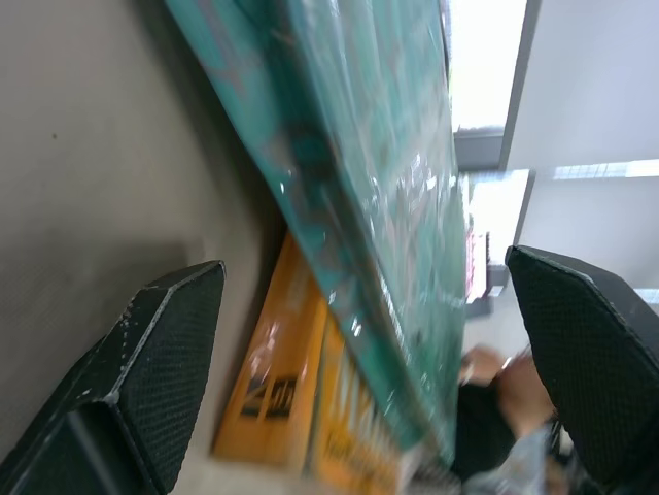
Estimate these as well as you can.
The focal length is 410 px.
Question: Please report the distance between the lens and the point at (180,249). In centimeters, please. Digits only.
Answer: 10.0

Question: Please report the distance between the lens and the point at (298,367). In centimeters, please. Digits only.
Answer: 11.8

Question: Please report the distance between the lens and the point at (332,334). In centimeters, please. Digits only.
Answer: 12.9

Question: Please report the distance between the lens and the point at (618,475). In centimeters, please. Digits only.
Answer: 6.5

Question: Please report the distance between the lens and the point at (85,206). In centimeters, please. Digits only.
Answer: 7.9

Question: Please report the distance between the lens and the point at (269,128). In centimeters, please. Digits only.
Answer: 8.2

